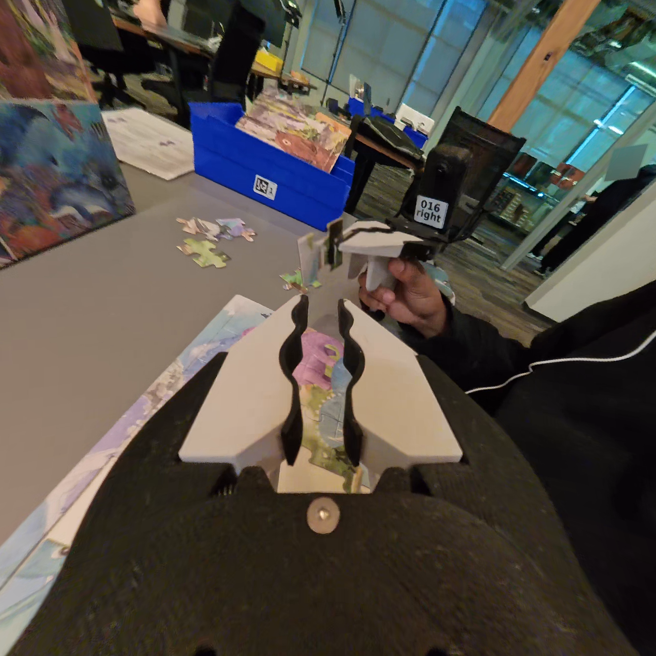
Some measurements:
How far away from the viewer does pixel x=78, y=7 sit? 28.8 centimeters from the camera.
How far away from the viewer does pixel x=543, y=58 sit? 194.7 centimeters from the camera.
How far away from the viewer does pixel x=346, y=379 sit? 29.8 centimeters from the camera.
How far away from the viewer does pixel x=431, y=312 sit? 34.0 centimeters from the camera.
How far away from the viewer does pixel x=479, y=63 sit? 441.3 centimeters from the camera.
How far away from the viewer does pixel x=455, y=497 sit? 5.6 centimeters from the camera.
